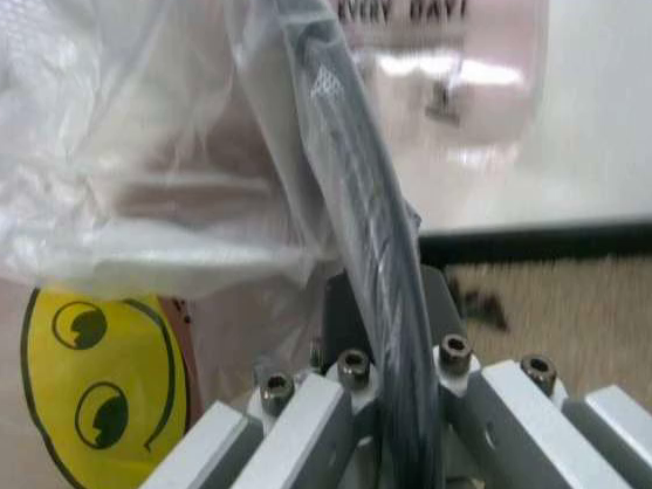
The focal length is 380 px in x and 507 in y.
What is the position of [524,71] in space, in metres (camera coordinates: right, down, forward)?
(0.158, -0.103, 0.301)

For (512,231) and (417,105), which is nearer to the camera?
(417,105)

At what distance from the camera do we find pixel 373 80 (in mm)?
395

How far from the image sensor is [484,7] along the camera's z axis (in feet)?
0.97

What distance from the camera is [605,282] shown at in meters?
0.47

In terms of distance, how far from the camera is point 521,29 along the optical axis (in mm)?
289

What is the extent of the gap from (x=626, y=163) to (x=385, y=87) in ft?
0.91

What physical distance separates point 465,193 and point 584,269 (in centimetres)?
17.4

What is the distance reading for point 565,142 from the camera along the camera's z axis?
41.3 centimetres

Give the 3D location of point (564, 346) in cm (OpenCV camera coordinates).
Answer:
(28.6, 9.2, 44.4)

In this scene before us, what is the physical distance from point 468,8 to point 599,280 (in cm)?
33.5

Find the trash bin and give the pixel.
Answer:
(359, 209)

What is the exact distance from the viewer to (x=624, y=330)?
0.43 metres

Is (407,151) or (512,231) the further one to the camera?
(512,231)

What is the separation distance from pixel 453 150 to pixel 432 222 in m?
0.16

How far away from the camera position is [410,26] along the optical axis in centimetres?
34.0

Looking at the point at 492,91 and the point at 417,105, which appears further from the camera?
the point at 417,105

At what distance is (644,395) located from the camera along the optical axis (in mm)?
392
